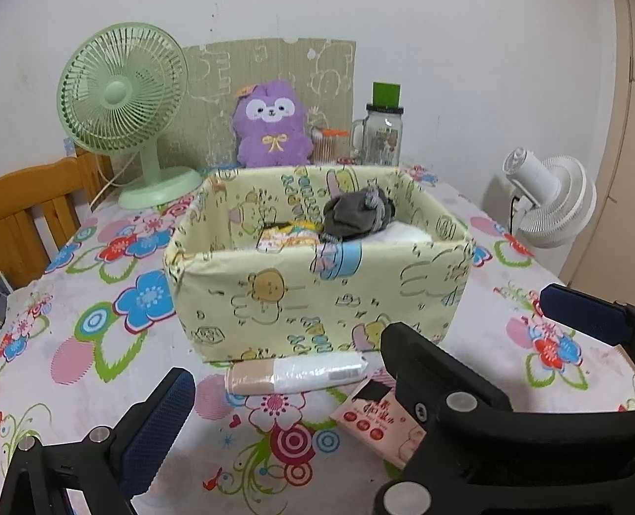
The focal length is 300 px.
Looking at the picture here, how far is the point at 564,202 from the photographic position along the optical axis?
1.838 ft

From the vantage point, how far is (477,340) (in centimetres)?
22.9

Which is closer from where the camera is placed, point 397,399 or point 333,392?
point 397,399

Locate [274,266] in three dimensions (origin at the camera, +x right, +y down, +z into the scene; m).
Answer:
(-0.022, 0.004, 0.158)

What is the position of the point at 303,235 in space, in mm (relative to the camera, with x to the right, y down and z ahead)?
(-10, -17, 235)

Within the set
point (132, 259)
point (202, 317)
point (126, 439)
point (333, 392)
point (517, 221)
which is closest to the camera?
point (126, 439)

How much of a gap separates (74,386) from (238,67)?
607 millimetres

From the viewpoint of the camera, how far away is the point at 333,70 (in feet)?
1.838

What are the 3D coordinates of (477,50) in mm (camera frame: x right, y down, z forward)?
(401, -541, 559)

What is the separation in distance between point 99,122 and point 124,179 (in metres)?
0.285

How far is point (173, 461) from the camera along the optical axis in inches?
5.61

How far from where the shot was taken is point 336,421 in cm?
17.1

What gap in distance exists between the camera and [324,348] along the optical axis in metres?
0.207

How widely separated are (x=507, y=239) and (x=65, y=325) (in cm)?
57.2

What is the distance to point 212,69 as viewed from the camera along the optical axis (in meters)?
0.508

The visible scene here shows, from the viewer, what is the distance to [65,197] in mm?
527

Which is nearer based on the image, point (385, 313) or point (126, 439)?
point (126, 439)

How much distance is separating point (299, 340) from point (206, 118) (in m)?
0.556

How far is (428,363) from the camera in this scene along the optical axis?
76mm

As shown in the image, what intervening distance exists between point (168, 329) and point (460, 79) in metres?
0.796

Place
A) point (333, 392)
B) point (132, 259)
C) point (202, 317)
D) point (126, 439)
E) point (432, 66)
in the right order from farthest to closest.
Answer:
point (432, 66)
point (132, 259)
point (333, 392)
point (202, 317)
point (126, 439)

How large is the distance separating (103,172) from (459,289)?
689 millimetres

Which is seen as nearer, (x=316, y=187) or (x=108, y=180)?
(x=316, y=187)
